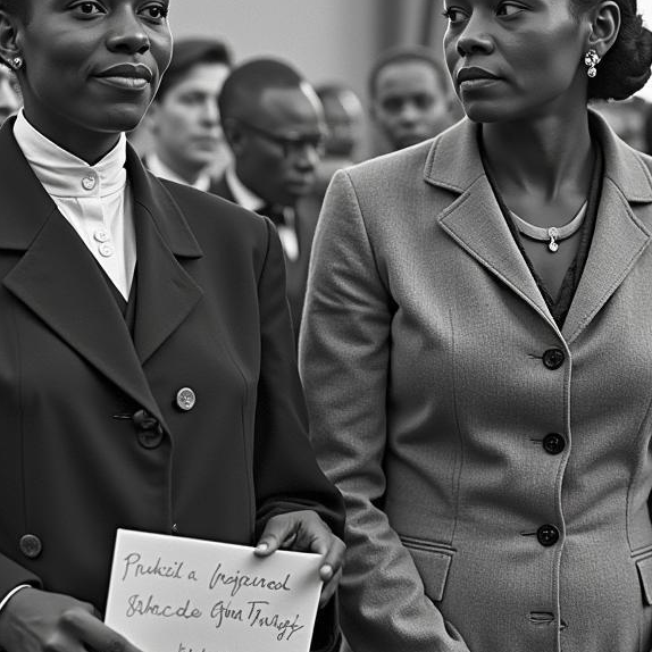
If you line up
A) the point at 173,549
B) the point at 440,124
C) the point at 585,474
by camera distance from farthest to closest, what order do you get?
the point at 440,124 > the point at 585,474 > the point at 173,549

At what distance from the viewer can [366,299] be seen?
2337 mm

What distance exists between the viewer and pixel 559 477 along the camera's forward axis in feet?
7.42

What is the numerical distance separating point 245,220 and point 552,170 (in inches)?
18.2

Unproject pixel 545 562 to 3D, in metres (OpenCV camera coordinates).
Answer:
(0.29, 0.31, 2.27)

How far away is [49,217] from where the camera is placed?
204cm

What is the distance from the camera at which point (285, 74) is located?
180 inches

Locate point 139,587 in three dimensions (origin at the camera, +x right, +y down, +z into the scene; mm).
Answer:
(-208, 291, 1921)

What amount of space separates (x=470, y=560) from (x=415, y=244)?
1.41ft

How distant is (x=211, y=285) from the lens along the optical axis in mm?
2134

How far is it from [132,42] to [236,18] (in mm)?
7650

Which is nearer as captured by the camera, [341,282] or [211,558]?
[211,558]

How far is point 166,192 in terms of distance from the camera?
221 cm

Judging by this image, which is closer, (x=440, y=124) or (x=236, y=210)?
(x=236, y=210)

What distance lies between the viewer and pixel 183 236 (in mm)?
2139

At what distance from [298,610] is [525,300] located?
0.55 meters

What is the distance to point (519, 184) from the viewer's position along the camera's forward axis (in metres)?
2.43

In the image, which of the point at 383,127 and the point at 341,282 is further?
the point at 383,127

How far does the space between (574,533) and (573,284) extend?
1.10 feet

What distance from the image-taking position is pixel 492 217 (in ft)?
7.71

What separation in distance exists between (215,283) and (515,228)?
47 cm

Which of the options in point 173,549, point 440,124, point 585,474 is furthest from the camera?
point 440,124

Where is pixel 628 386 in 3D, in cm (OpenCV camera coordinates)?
(40, 8, 230)
